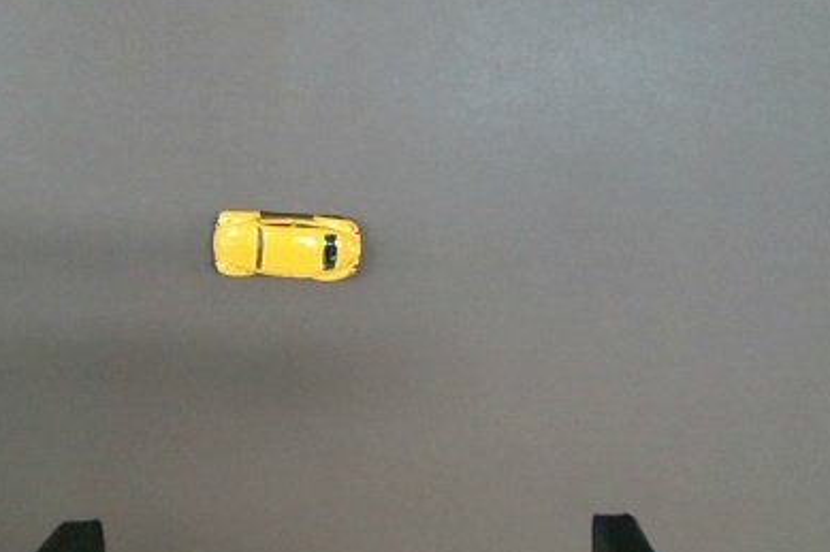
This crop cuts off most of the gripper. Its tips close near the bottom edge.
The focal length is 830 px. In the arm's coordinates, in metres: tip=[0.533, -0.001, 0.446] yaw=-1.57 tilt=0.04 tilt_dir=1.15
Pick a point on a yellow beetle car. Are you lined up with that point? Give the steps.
Yellow beetle car: pixel (284, 246)
Where the gripper would land: (406, 248)
Gap right in the picture ≈ -0.083 m
Gap up in the picture ≈ 0.007 m
Picture right, in the arm's axes = (cos(yaw), sin(yaw)) = (cos(-1.57), sin(-1.57)) = (0.001, -1.000)
Picture up, in the arm's axes = (-sin(yaw), cos(yaw)) = (1.000, 0.001)
Move = gap right × picture right + gap up × picture up = -0.083 × (0.001, -1.000) + 0.007 × (1.000, 0.001) = (0.007, 0.083) m
New position = tip + move = (0.533, -0.001) + (0.007, 0.083) = (0.540, 0.082) m
Length of the move = √(0.007² + 0.083²) = 0.083 m
Lined up (within 0.02 m)? 0.083 ≥ 0.02, so no
